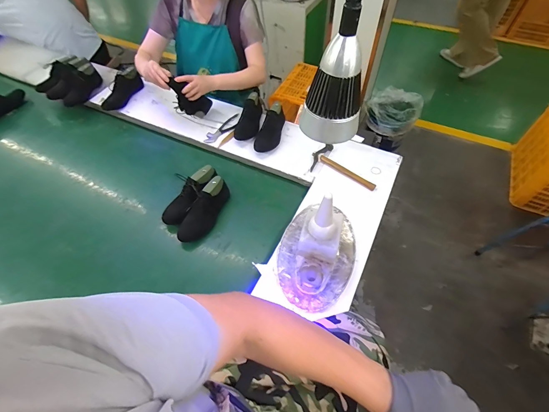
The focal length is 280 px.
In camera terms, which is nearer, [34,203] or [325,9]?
[34,203]

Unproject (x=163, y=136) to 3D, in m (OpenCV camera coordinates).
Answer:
(-0.463, -0.289, 1.189)

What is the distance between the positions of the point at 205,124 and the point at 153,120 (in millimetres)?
256

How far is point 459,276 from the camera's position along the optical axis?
1456 millimetres

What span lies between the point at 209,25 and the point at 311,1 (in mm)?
774

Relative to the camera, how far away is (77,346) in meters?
0.174

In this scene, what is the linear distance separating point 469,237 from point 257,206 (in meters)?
1.417

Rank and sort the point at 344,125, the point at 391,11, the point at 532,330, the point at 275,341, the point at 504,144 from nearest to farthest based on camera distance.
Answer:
the point at 344,125 → the point at 275,341 → the point at 532,330 → the point at 391,11 → the point at 504,144

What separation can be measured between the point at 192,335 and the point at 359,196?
765 mm

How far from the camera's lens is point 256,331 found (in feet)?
1.165

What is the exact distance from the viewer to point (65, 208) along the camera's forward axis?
105.7 centimetres

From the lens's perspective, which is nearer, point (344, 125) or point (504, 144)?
point (344, 125)

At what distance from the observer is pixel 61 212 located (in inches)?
41.20

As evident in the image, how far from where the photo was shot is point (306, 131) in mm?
249

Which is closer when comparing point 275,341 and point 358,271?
point 275,341

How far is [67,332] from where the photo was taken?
6.84 inches

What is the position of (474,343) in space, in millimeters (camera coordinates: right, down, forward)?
(945, 650, 1344)

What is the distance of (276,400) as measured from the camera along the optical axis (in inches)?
18.95

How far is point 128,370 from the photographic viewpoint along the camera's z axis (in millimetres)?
195

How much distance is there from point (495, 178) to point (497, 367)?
1.096 m

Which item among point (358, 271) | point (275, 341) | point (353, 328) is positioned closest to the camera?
point (275, 341)

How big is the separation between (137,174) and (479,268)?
1.833m

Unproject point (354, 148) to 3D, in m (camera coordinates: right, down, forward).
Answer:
(0.302, -0.217, 1.067)
